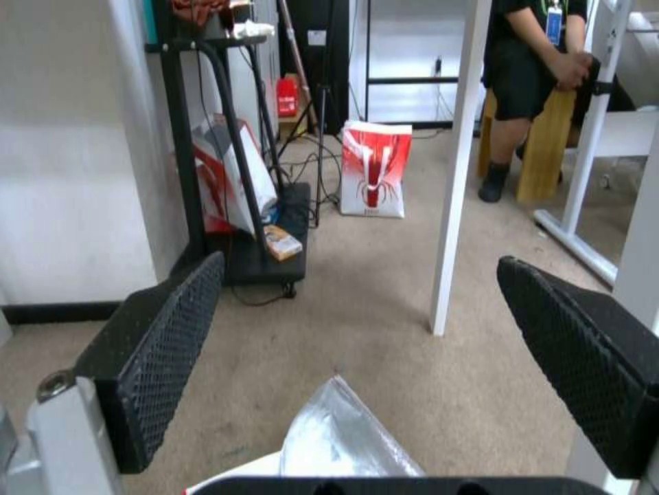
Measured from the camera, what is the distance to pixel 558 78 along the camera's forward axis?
142.9cm

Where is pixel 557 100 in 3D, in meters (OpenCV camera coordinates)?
(1.048, -0.513, 1.523)

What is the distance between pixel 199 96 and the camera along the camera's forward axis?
1133mm

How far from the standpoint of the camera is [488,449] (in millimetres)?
650

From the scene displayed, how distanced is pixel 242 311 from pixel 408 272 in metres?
0.562

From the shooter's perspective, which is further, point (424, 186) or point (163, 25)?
point (424, 186)

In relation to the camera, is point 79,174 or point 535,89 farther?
point 535,89

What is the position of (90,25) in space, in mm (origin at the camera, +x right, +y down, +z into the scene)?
(-530, -367, 721)

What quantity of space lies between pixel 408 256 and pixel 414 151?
47.87 inches

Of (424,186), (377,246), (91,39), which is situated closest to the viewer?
(91,39)

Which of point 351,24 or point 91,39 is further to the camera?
point 351,24

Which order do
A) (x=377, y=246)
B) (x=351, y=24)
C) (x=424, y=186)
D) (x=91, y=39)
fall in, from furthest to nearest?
1. (x=351, y=24)
2. (x=424, y=186)
3. (x=377, y=246)
4. (x=91, y=39)

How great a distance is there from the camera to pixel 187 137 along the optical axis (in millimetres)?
941

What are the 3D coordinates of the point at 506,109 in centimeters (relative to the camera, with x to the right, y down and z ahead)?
(76.8, -45.3, 144.6)

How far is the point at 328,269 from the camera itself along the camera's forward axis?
117.6 centimetres

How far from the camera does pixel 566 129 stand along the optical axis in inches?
62.31

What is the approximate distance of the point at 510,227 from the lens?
1419mm

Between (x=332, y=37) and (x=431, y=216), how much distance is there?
157.6 centimetres

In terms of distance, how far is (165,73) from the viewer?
0.869 metres

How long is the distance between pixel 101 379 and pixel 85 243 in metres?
1.045

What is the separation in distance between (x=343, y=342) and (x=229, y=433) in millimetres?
337

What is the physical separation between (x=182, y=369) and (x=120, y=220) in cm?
95.3

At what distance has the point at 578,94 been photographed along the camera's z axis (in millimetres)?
1577
